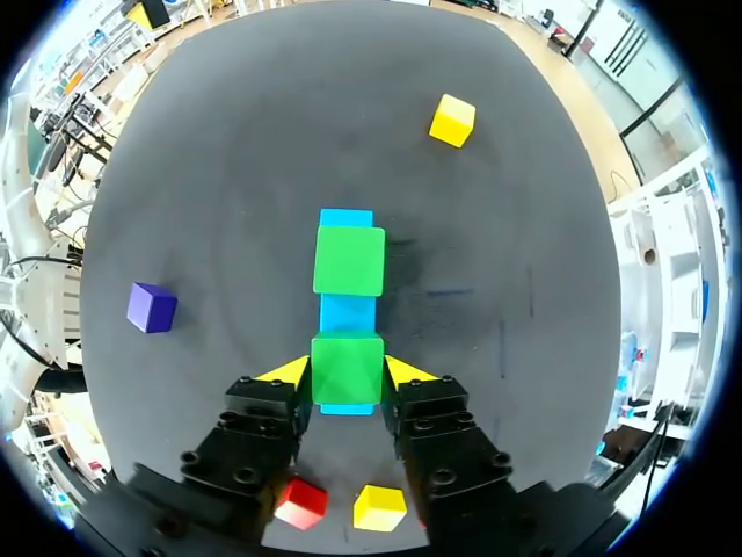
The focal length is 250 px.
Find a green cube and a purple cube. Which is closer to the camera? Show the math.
Green cube: pixel (349, 258), depth ≈ 10.3 cm
Purple cube: pixel (153, 304), depth ≈ 13.0 cm
Comparison: 10.3 < 13.0
Answer: green cube
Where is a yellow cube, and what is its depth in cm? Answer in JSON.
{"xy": [452, 127], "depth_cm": 16.0}
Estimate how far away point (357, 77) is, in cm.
19.3
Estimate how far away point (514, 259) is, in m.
0.164
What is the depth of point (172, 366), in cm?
14.9
